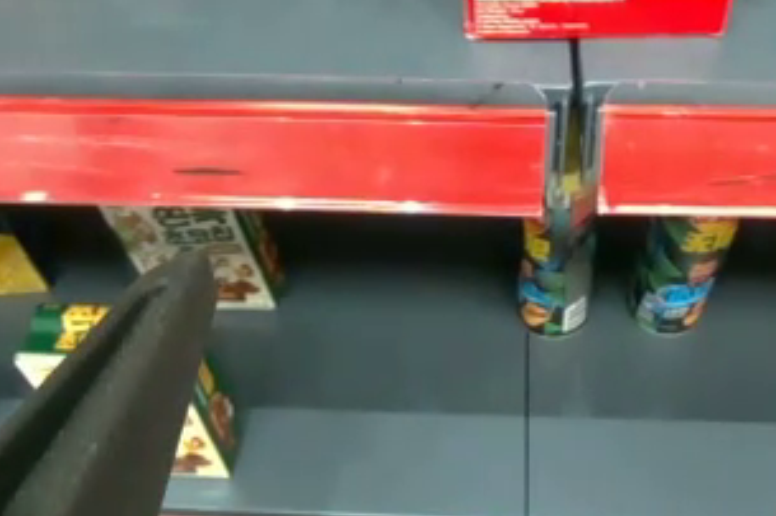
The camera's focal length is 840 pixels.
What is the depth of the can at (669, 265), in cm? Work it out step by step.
Physical size ≈ 6.3 cm
Edges: (643, 255), (714, 284)
Size in pixels = √((714 - 643)² + (284 - 255)²) = 77 px
Depth = focal length · physical size / size in pixels = 840 · 6.3 / 77 = 68.7 cm
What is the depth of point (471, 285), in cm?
78.6
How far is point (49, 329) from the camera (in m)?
0.555
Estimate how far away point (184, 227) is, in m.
0.656
